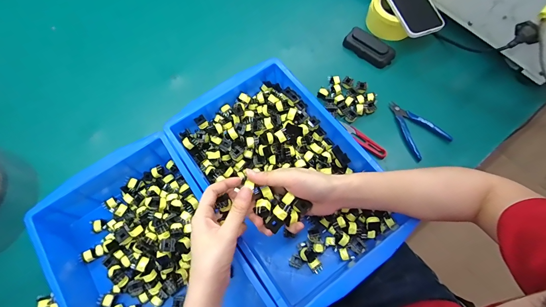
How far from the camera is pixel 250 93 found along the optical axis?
0.55m

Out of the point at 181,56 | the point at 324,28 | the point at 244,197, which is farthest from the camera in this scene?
the point at 181,56

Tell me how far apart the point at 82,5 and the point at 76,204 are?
48.1 cm

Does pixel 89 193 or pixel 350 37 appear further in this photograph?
pixel 350 37

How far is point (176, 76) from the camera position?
2.432 ft

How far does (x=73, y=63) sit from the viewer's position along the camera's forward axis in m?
0.66

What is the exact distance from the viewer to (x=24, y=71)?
607mm

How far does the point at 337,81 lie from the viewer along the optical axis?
0.58 m

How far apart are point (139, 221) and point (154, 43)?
18.53 inches

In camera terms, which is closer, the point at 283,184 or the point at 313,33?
the point at 283,184

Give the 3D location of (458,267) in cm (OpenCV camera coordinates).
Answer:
(40.5, 24.9, 63.9)

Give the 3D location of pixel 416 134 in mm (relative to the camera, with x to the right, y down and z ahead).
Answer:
(263, -34, 534)

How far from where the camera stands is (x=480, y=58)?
576mm

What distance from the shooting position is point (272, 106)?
0.51 metres

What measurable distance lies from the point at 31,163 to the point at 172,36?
408mm

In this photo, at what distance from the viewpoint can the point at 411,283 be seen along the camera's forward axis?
1.816 ft

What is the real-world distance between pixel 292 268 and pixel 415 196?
0.707 feet

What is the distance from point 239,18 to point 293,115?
0.35 metres

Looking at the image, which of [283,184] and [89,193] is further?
[89,193]

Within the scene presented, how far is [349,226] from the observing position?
0.45m

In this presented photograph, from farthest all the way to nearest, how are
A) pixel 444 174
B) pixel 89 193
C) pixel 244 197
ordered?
pixel 89 193 → pixel 444 174 → pixel 244 197

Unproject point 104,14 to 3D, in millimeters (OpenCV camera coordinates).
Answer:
(-396, -325, 684)

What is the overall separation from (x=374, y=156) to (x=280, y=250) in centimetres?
23.8
